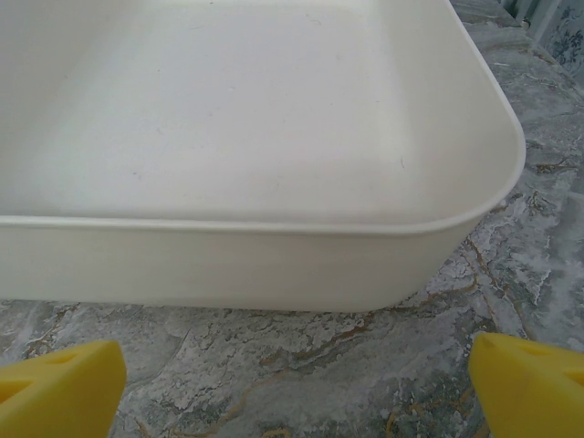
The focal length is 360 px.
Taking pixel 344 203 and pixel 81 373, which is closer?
pixel 81 373

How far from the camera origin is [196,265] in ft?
0.378

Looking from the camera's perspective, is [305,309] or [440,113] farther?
[440,113]

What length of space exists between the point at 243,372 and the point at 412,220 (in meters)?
0.111

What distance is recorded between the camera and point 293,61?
28.6cm

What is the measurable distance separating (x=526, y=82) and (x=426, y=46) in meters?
0.133

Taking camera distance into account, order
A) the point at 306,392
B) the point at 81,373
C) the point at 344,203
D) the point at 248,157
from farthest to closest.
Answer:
the point at 248,157 → the point at 344,203 → the point at 306,392 → the point at 81,373

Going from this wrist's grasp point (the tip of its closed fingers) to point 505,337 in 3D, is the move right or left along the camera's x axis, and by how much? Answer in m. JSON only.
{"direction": "right", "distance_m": 0.050}

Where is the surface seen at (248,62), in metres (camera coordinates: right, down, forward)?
(-0.036, -0.126, 0.285)

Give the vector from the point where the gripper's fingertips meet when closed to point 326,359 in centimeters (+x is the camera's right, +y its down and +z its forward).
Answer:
(1.3, 2.3, 5.4)

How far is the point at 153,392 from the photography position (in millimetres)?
140

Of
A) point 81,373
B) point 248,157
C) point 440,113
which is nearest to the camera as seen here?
point 81,373

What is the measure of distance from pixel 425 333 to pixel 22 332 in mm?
177

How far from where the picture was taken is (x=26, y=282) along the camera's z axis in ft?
0.454

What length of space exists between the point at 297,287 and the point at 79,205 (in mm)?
138

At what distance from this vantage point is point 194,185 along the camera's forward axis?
0.665 ft

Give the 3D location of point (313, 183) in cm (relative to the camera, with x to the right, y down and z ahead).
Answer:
(1.2, -2.0, 20.5)

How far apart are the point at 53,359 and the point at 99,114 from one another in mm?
209

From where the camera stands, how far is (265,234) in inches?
3.82

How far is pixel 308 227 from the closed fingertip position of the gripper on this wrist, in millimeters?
33

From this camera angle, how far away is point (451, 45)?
0.166 metres

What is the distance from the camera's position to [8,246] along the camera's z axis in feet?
0.362

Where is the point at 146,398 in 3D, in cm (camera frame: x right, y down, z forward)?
(-5.8, 7.0, 13.9)

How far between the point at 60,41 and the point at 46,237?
21.3 centimetres

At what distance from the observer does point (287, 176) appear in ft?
0.683

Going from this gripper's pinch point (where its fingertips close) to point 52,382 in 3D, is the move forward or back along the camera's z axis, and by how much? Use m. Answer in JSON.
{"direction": "back", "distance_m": 0.024}

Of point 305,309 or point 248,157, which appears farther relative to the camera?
point 248,157
